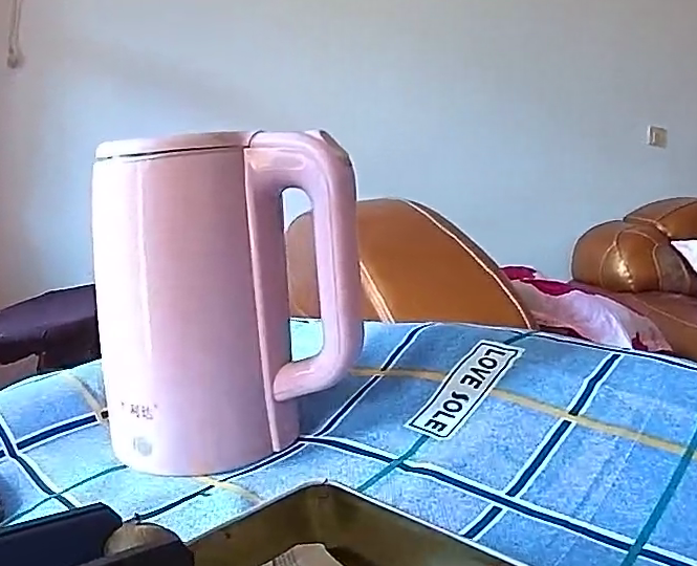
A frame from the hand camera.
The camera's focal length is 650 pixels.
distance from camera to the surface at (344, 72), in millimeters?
2280
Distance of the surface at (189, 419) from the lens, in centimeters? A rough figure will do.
39
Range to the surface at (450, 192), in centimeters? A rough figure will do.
242
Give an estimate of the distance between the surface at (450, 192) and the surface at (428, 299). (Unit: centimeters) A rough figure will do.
136
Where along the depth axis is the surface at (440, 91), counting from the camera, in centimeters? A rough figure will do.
235
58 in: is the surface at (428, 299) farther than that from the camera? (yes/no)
no
